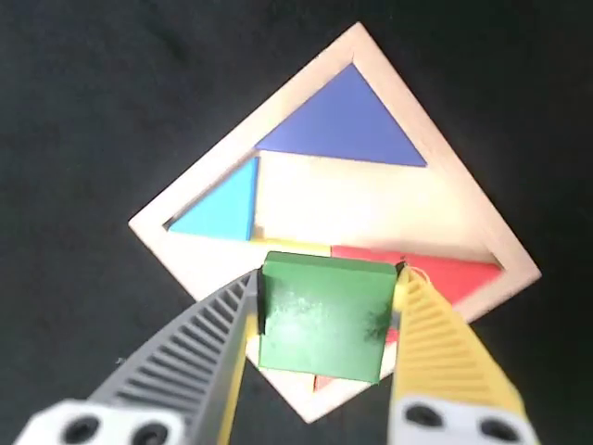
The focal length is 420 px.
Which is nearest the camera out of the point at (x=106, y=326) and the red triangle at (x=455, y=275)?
The red triangle at (x=455, y=275).
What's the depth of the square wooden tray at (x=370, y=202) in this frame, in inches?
6.5 in.
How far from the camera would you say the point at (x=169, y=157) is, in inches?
6.7 in.
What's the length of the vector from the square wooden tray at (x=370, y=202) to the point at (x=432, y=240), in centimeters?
2.9 cm.
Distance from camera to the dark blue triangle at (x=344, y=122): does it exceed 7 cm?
Yes.
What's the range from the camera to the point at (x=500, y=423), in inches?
2.8 in.
